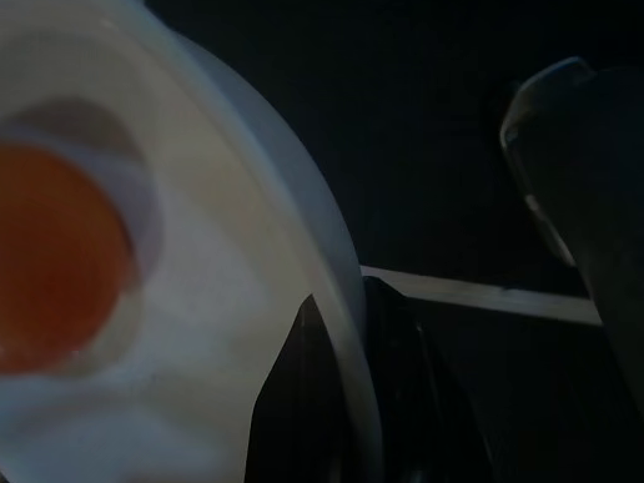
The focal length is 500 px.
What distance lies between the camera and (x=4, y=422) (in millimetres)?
149

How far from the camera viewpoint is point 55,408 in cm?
15.2

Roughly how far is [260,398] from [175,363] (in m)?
0.085

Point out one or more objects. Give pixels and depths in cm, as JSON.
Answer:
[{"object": "white bowl", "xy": [232, 327], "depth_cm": 13.5}, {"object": "orange fruit", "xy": [20, 270], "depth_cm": 11.3}]

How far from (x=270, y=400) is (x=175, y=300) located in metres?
0.079

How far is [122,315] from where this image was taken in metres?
0.145

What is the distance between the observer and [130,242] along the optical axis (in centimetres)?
13.3

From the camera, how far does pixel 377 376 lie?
0.071m

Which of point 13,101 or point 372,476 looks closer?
point 372,476

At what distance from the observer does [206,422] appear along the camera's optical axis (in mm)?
146

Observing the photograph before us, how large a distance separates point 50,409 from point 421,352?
13.2cm

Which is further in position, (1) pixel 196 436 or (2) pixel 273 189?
(1) pixel 196 436

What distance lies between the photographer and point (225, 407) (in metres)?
0.144

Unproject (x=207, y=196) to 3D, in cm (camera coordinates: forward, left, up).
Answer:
(11.7, 2.7, 1.0)

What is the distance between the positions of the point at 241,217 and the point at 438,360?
0.059m

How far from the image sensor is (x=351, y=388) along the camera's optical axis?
0.230 ft

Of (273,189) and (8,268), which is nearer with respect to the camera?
(273,189)

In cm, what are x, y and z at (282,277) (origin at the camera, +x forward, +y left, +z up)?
(11.7, 0.9, -0.9)
